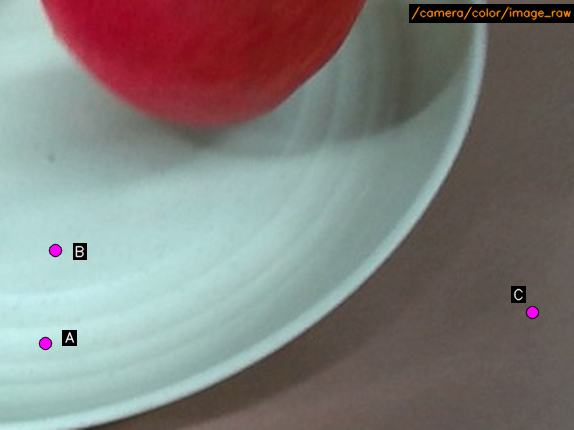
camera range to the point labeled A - 160 mm
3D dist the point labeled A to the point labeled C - 109 mm
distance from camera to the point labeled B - 173 mm
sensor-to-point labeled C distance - 179 mm
